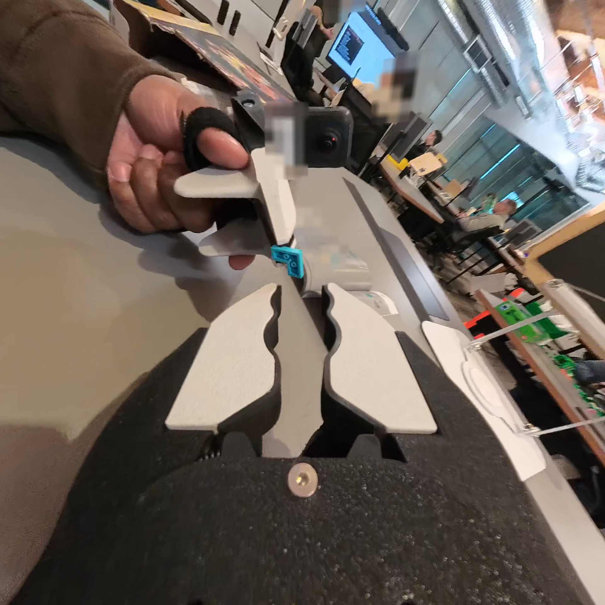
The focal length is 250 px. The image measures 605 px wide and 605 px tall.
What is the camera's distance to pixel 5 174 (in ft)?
0.57

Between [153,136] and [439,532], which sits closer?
[439,532]

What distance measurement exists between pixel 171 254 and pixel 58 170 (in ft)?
0.34

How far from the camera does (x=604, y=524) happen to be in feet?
3.79

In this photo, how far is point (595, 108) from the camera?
441.8 cm

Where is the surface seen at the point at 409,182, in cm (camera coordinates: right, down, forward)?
(118.6, -132.5, 280.6)

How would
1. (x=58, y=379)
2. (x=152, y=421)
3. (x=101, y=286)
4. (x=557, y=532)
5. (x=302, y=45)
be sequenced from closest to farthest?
(x=152, y=421)
(x=58, y=379)
(x=101, y=286)
(x=557, y=532)
(x=302, y=45)

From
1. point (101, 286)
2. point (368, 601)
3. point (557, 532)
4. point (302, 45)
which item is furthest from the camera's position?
point (302, 45)

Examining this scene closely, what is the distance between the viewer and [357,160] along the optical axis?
209.6 centimetres

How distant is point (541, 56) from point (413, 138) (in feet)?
15.24

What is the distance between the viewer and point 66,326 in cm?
14.3

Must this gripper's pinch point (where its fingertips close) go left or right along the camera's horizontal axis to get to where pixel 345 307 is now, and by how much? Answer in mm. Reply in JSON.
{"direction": "right", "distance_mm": 19}

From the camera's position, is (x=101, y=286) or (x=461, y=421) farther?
(x=101, y=286)

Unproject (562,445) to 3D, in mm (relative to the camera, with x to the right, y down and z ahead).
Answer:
(1255, 687, 1224)

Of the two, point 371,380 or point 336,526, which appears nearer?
point 336,526

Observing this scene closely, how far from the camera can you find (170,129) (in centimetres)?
16.6

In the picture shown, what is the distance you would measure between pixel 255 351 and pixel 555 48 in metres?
6.83

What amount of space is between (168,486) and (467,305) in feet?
14.84

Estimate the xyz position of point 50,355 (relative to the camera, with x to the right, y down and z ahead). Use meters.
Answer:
(-0.131, 0.028, 0.132)

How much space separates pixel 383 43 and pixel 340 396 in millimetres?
6485

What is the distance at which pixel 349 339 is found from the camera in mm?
91

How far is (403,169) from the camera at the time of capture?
2.49m

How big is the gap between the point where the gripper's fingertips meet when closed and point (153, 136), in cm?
14.6

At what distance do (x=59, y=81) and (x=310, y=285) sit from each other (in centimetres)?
24.0

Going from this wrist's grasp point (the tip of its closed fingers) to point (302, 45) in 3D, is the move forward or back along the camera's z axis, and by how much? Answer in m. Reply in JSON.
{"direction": "forward", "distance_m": 2.819}

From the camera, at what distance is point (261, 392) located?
0.07 m

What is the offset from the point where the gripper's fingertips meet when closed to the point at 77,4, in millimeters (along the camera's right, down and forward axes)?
(-157, -200, 33)
